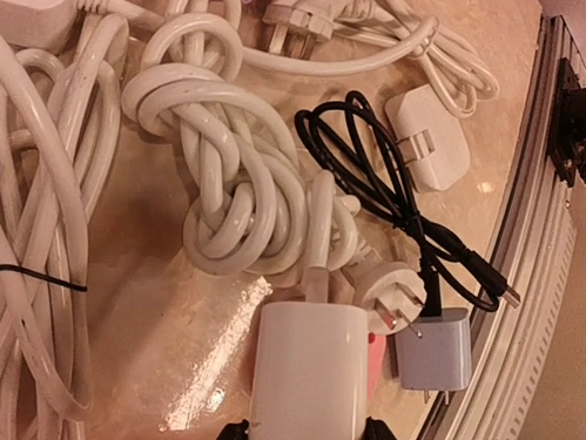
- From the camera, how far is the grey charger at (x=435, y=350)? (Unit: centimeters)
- It's 20.9 cm away.
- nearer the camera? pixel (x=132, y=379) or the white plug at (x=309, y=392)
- That would be the white plug at (x=309, y=392).
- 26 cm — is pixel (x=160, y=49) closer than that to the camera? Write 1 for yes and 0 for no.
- 1
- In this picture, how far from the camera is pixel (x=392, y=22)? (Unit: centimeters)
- Close to 20.9 cm.
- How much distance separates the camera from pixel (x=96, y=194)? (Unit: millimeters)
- About 135 mm from the camera.
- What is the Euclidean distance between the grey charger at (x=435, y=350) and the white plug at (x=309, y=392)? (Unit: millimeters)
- It's about 150 mm.
